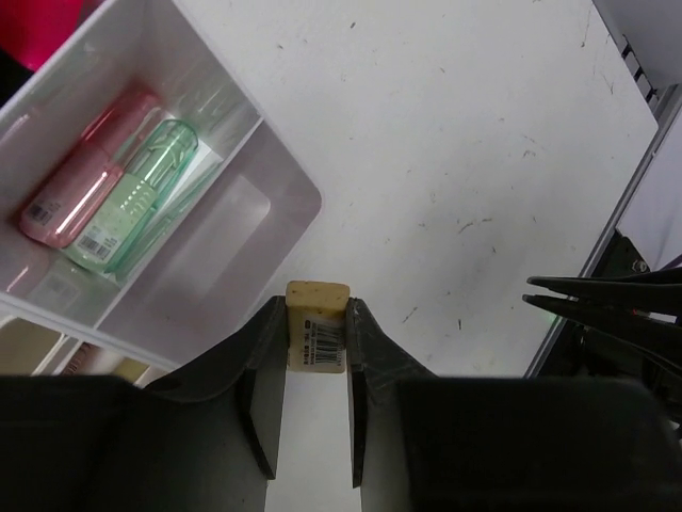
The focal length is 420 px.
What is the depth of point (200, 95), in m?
0.167
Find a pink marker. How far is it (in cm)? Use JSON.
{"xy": [86, 176], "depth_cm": 18.7}
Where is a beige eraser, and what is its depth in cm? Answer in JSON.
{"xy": [318, 328], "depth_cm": 14.1}
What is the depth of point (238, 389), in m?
0.075
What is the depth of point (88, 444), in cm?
3.6
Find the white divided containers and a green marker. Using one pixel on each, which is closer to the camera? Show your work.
White divided containers: pixel (214, 257), depth ≈ 23.6 cm
Green marker: pixel (133, 196), depth ≈ 19.9 cm
Compare the depths: 19.9 < 23.6
Closer: green marker
